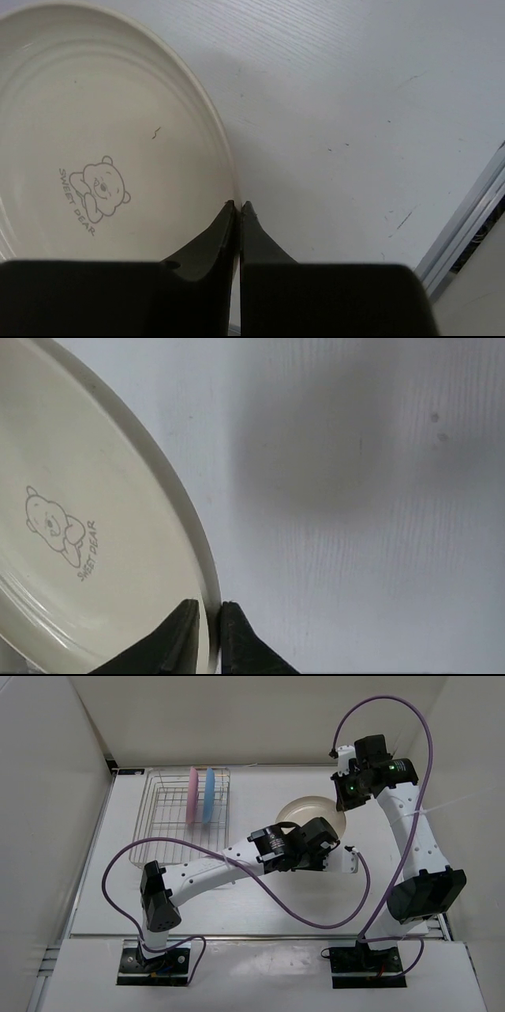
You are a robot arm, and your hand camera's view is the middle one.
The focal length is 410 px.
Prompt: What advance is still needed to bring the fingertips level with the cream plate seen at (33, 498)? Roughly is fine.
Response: about 6 centimetres

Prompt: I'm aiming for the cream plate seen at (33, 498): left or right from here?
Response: left

